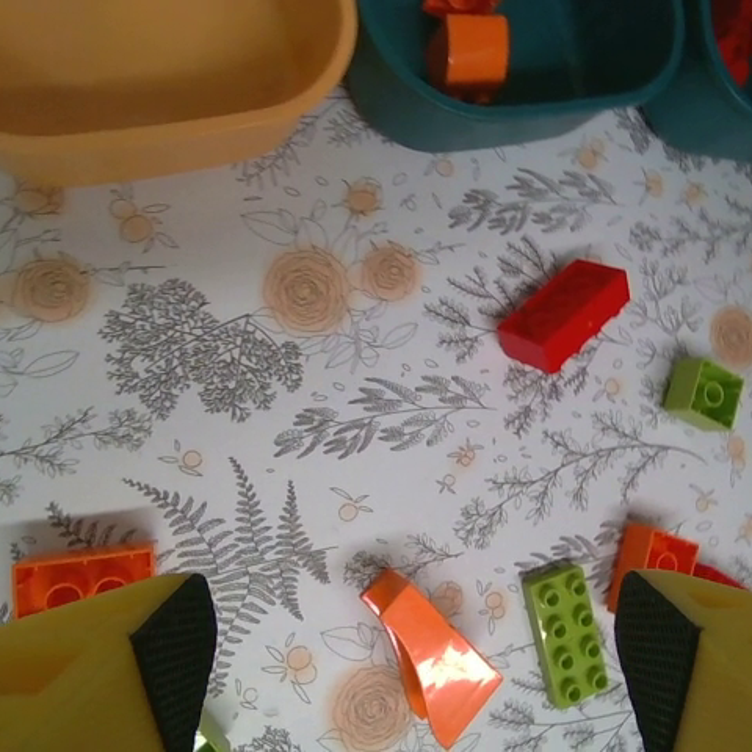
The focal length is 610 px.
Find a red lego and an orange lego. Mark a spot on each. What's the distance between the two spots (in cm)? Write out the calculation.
Red lego: at (571, 309), depth ≈ 29.3 cm
Orange lego: at (448, 680), depth ≈ 25.7 cm
Difference across the image ≈ 17.2 cm
Depth difference = 29.3 − 25.7 = 3.6 cm
Total distance = √(difference across the image² + depth difference²) = √(17.2² + 3.6²) = 17.6 cm
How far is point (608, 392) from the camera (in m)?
0.334
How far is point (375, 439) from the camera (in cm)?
28.8
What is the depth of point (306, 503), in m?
0.275
